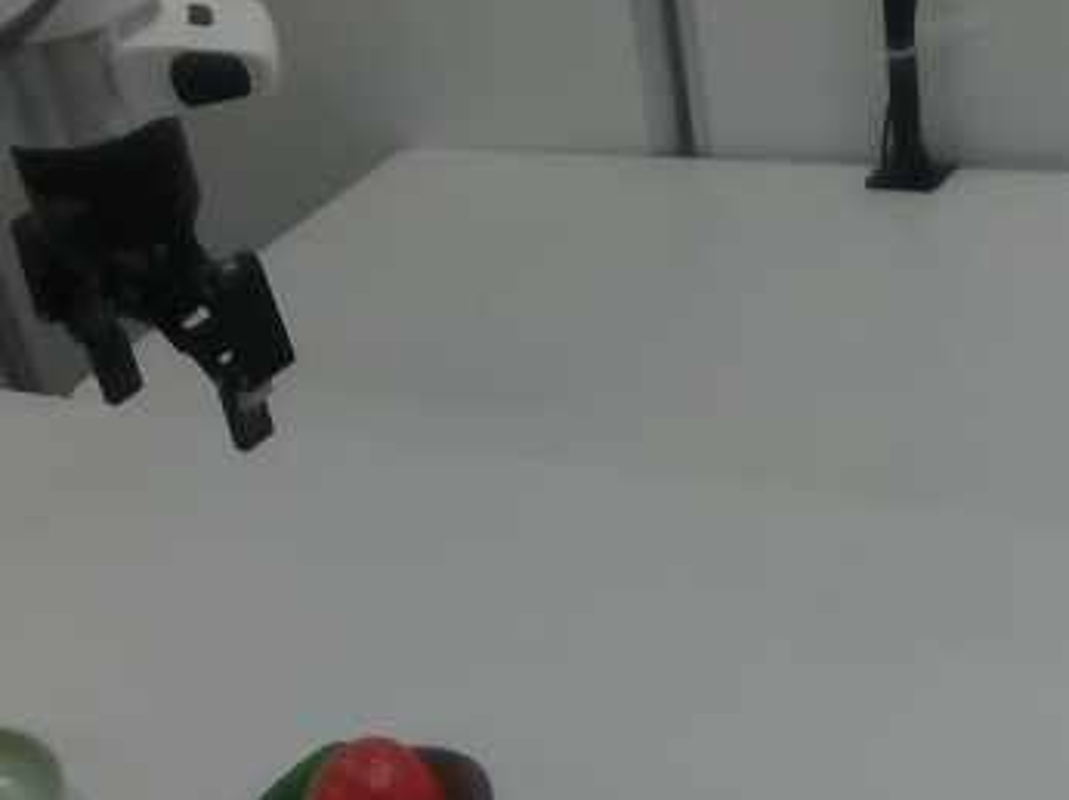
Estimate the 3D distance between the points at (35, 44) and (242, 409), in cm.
19.7
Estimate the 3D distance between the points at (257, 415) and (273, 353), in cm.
3.8
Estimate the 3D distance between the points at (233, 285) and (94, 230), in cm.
6.5
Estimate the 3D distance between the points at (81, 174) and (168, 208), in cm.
4.2
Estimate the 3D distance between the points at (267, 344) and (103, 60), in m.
0.152
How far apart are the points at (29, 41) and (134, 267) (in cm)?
12.4
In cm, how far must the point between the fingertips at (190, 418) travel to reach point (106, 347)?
5.5
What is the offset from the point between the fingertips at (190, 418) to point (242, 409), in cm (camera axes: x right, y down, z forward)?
3.6, -0.1, -4.5
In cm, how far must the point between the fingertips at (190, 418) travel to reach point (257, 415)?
5.9
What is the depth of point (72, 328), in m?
0.933
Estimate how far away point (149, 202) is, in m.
0.837
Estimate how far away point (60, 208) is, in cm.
83.2
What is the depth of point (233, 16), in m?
0.825
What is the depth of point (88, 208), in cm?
82.8
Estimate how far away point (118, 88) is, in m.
0.795
